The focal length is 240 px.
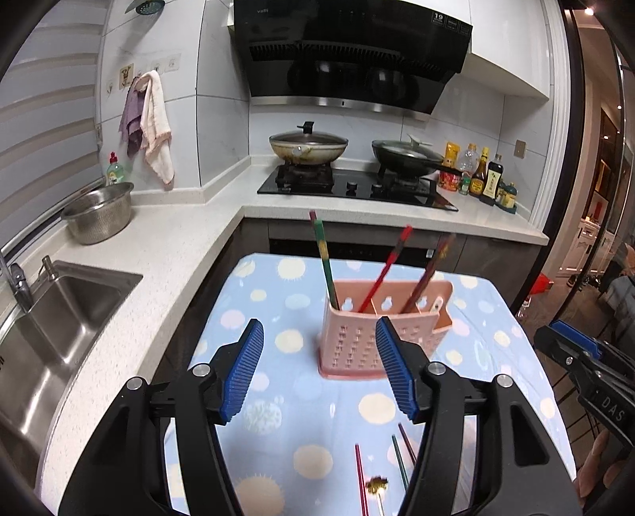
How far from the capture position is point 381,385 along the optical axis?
0.33 m

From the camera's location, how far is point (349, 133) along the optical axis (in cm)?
111.8

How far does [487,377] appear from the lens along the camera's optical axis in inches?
12.57

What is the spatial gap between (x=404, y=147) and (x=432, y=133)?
409 mm

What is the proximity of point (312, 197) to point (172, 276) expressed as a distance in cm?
52.0

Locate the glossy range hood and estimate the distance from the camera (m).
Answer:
(349, 51), 0.695 m

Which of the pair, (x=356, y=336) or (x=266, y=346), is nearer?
(x=356, y=336)

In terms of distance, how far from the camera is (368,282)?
0.31 m

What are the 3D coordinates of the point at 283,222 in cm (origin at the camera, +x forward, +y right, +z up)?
(75.8, -11.0, 11.2)

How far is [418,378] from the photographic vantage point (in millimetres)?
71

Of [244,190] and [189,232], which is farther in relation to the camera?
[244,190]

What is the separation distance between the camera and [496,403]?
0.05m

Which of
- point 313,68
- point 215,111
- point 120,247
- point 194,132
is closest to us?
point 120,247

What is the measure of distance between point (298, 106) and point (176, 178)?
71.6cm

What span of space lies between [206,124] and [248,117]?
50.4 centimetres

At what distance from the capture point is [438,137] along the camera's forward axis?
1.09 m

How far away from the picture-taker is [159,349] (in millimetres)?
297

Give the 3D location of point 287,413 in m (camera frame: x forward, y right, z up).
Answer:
(0.279, -0.042, -0.210)
